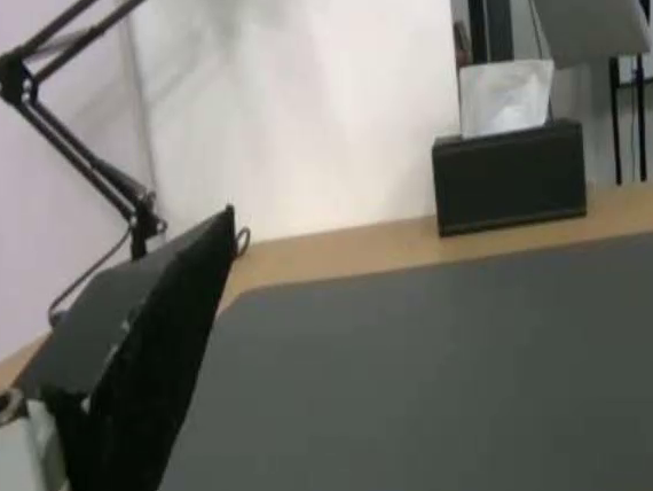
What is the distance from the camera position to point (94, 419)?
0.278ft

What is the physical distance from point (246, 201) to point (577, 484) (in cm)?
74.8

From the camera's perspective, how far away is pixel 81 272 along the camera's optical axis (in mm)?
1042

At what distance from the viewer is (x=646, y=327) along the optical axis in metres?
0.394

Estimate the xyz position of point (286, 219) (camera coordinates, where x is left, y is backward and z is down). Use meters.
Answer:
(0.061, -0.948, -0.032)

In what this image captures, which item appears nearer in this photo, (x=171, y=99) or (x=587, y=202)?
(x=587, y=202)

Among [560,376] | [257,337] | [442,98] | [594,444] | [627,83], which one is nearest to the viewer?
[594,444]

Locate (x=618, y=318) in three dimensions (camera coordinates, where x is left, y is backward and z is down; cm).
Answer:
(-23.3, -41.6, 4.4)

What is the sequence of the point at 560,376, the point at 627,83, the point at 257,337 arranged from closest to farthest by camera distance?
the point at 560,376, the point at 257,337, the point at 627,83

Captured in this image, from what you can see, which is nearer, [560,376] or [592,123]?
[560,376]

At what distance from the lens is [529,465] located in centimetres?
29.8

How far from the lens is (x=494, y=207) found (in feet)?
2.336

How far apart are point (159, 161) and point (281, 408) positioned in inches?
25.45

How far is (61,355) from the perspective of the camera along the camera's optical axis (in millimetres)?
92

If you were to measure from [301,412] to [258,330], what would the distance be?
0.558ft

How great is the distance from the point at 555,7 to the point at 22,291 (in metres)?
1.740

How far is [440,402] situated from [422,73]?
57.3 cm

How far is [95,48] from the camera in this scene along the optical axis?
95.2 centimetres

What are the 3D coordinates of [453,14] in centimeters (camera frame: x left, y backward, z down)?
(-20.1, -85.8, -27.3)

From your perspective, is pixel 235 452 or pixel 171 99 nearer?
pixel 235 452

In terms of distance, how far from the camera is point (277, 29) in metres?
0.912

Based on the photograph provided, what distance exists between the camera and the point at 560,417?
0.327 meters

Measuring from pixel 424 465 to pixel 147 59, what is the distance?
31.56 inches
